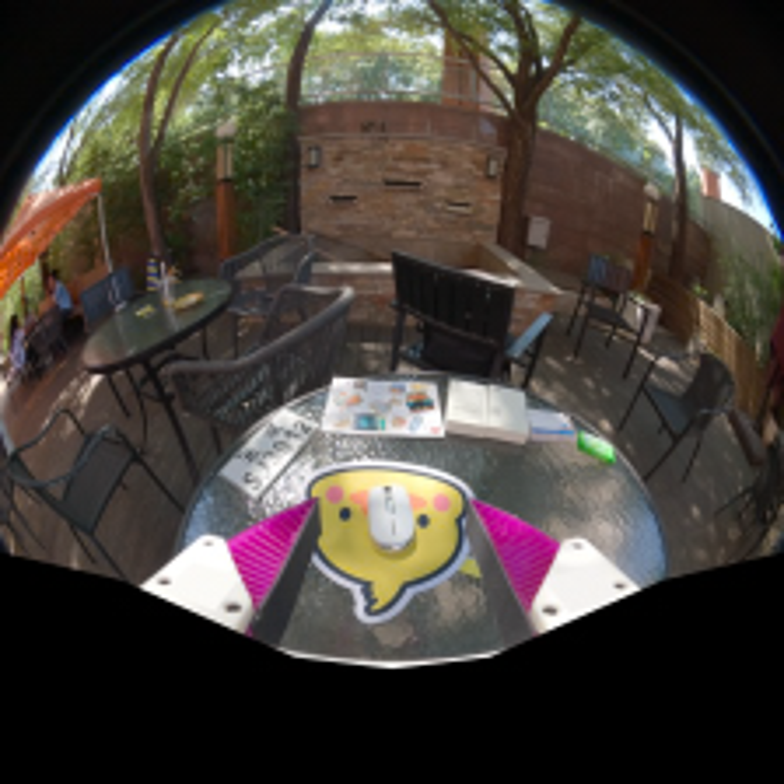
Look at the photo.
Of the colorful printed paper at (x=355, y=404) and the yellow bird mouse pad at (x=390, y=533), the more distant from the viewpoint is the colorful printed paper.
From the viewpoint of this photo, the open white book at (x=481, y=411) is 0.531 metres away.
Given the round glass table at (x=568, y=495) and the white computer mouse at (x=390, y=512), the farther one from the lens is the round glass table.
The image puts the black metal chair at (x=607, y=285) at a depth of 2.119 metres.
